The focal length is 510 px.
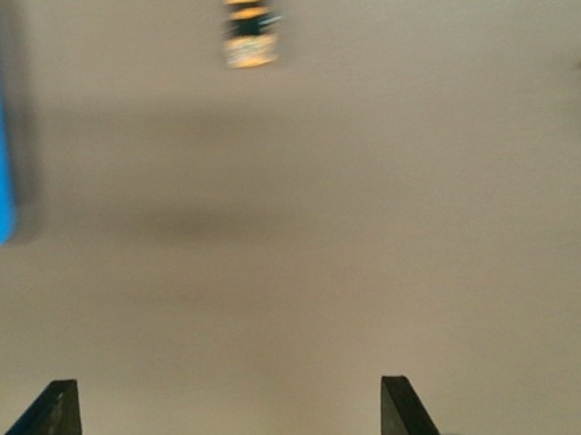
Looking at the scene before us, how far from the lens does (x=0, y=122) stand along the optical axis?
486 mm

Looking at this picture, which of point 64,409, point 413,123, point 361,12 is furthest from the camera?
point 413,123

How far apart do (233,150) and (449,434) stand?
394 mm

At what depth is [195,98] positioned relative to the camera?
46.9 centimetres

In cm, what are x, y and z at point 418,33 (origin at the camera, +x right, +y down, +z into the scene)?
(11.0, -15.9, 44.2)

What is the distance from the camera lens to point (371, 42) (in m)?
0.446

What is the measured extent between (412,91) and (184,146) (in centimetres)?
21.6

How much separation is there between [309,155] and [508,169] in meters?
0.184

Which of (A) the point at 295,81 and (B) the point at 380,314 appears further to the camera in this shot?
(B) the point at 380,314

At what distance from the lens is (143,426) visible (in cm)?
60.3

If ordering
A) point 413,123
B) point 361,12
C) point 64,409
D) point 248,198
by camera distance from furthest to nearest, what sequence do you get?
point 248,198 > point 413,123 > point 361,12 > point 64,409

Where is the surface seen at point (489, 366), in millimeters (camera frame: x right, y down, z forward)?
(207, 156, 550)

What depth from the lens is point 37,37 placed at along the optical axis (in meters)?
0.457

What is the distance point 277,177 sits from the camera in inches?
19.34

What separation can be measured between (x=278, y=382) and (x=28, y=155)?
35.7 cm

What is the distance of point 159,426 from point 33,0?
47.7cm

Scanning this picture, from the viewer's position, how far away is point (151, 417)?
59.7cm

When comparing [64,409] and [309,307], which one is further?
[309,307]

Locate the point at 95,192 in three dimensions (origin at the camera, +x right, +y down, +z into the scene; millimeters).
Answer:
(-196, -25, 506)

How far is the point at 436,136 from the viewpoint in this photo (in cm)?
47.1

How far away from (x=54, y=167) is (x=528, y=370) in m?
0.530

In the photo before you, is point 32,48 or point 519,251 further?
point 519,251

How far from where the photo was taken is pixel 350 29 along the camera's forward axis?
1.453ft
